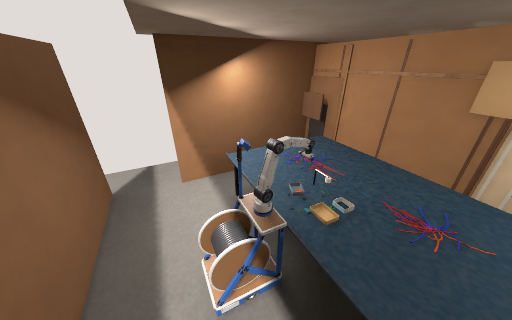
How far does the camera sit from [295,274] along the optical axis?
209.7cm

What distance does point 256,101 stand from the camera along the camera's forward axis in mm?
3718

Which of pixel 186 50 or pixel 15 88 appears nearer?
pixel 15 88

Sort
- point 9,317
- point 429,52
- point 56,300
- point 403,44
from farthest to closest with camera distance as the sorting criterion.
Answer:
point 403,44 > point 429,52 > point 56,300 > point 9,317

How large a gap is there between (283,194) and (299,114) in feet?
8.759

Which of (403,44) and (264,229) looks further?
(403,44)

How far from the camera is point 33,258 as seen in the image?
4.469 feet

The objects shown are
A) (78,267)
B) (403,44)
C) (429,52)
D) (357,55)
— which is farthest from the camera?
(357,55)

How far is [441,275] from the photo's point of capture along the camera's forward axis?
1.308 meters

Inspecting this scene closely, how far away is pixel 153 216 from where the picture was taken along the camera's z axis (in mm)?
2891

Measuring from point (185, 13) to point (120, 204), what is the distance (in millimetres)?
2935

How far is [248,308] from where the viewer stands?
5.929 feet

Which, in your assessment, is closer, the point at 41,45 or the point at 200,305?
the point at 200,305

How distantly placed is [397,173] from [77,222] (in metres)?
3.746

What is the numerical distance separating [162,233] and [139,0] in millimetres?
2469

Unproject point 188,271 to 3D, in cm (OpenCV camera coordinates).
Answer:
(-73.7, 121.7, 212.8)

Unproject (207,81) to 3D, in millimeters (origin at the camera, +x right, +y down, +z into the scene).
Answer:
(-793, -1283, 3188)

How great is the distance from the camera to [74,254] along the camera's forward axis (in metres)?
1.855

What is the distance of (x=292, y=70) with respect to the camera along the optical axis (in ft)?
12.454

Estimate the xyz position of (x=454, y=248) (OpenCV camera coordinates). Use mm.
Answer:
(1525, 680, 1498)

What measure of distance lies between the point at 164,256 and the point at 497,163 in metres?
3.735

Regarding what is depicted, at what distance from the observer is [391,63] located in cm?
271.0

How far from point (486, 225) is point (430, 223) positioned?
0.472 metres
